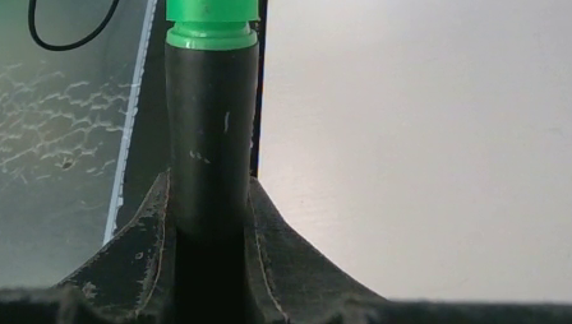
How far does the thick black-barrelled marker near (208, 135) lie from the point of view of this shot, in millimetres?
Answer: about 92 millimetres
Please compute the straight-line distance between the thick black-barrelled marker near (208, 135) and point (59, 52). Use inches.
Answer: about 21.5 inches
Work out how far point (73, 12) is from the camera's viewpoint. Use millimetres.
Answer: about 594 millimetres
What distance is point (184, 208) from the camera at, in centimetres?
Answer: about 9.9 centimetres
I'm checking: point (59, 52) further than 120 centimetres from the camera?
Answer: no
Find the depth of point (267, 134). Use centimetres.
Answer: about 43.2 centimetres
